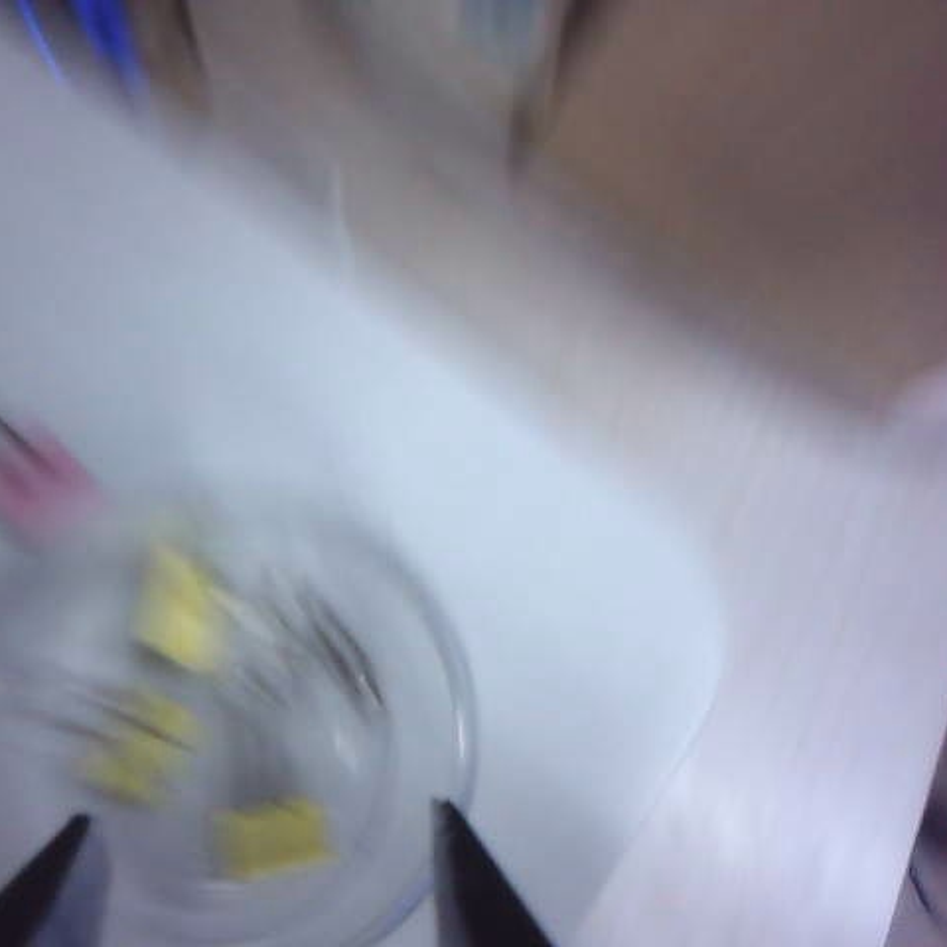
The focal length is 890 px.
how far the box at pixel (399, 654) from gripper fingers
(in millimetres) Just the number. 171
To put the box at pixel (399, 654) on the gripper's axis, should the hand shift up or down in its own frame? down
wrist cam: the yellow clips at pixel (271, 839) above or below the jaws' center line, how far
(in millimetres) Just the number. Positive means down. +119
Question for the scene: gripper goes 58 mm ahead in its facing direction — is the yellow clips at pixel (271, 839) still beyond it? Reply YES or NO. YES
